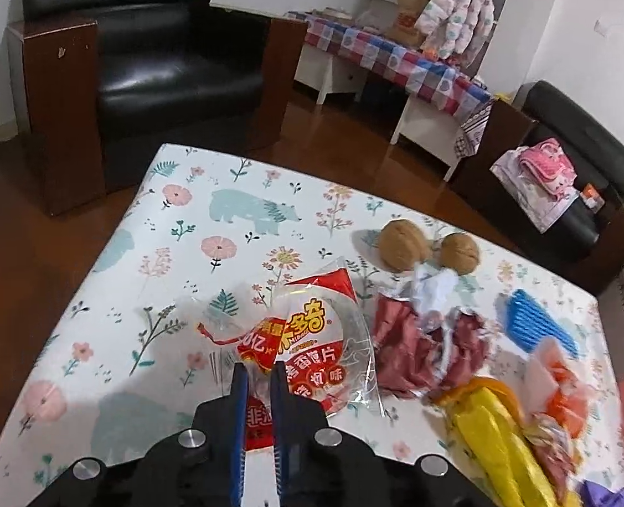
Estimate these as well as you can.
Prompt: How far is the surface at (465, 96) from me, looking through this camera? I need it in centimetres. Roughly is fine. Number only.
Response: 137

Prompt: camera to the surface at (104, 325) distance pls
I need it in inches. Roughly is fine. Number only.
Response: 6

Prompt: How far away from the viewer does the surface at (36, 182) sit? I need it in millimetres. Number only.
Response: 845

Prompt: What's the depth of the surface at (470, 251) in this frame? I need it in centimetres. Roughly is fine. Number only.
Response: 26

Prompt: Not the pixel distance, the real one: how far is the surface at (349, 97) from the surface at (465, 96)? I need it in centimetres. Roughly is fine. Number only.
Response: 98

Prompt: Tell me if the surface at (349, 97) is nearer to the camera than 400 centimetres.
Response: Yes.

